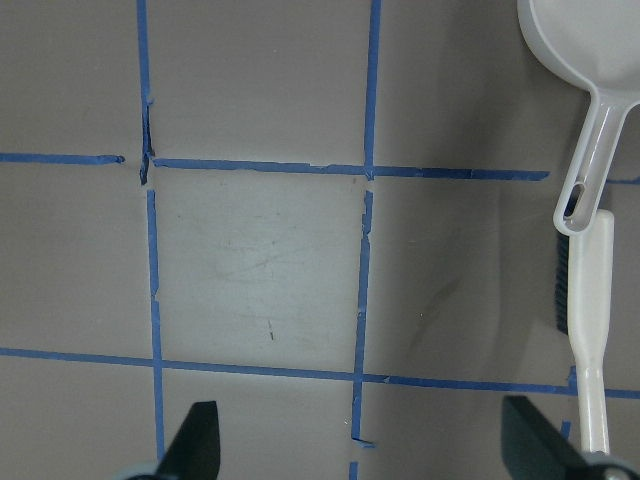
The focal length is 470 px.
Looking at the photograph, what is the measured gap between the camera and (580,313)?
0.461 metres

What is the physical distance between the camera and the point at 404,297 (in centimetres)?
50.8

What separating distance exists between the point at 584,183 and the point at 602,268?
9.0cm

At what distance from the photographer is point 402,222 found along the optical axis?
0.488 m

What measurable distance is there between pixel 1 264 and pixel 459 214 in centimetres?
52.1

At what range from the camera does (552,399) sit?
0.525m

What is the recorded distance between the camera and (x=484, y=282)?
509mm

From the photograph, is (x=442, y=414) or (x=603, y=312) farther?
(x=442, y=414)

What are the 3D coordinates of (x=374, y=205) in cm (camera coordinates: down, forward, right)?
(-3.7, 48.4, 4.9)

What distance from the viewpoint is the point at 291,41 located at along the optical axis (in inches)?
17.71

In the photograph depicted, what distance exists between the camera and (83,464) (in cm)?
59.9

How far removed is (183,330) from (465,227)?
0.336 metres

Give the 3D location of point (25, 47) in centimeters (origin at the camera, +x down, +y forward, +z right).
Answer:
(-19.7, 47.0, -30.6)

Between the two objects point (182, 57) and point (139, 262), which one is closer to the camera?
point (182, 57)

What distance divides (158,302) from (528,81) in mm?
455

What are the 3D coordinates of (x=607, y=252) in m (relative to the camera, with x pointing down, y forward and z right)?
(0.011, 0.441, 0.265)

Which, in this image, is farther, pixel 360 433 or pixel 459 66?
pixel 360 433

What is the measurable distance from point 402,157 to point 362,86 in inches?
3.16

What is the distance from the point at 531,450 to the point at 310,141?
1.290 ft

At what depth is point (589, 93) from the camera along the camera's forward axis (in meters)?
0.451

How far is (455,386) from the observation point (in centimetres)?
52.7
